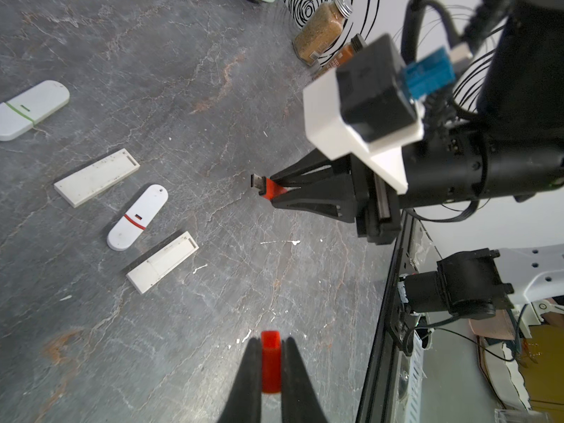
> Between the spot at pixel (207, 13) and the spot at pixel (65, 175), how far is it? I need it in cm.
30 cm
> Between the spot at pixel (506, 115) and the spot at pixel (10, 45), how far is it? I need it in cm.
33 cm
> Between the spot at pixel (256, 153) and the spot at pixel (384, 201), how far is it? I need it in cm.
19 cm
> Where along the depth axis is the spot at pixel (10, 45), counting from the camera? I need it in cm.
16 cm
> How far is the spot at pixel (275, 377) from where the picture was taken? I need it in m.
0.08 m
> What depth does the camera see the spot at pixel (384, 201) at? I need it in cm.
17 cm
